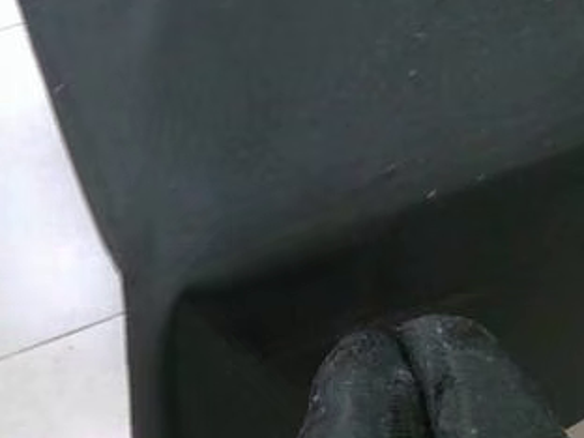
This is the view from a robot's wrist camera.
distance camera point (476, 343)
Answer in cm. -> around 8.1 centimeters
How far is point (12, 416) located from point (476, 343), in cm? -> around 88.4 centimeters
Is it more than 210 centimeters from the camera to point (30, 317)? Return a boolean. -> false
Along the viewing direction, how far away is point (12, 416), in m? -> around 0.872 meters
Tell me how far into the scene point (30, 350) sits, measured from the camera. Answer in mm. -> around 924 millimeters
